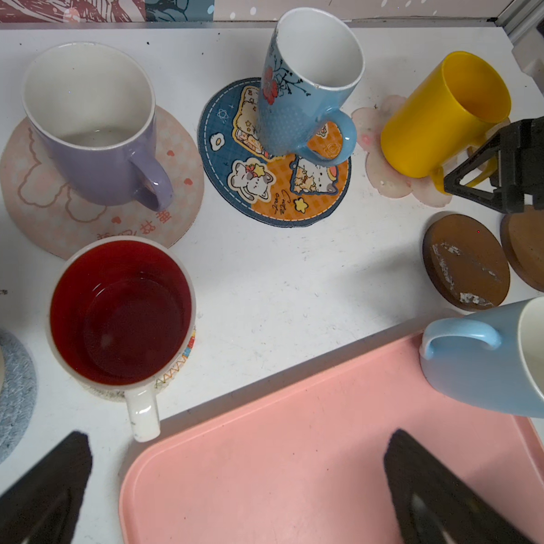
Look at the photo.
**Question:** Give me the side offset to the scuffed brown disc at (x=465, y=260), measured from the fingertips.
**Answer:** 26.1 cm right

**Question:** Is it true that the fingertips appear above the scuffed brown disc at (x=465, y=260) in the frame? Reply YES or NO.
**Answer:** NO

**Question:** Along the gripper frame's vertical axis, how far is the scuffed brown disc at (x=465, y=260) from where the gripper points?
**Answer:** 6.3 cm down

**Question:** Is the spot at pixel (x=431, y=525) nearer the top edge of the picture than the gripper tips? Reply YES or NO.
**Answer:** NO

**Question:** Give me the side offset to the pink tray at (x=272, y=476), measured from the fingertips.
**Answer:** 3.0 cm right

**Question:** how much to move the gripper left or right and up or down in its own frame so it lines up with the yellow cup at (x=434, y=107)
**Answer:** 19.4 cm right, then 8.3 cm up

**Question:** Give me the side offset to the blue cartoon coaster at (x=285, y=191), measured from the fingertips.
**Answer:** 5.3 cm right

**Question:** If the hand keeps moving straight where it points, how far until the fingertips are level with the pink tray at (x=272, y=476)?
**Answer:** 9.0 cm

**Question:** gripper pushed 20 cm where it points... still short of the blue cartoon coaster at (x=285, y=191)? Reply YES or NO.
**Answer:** YES

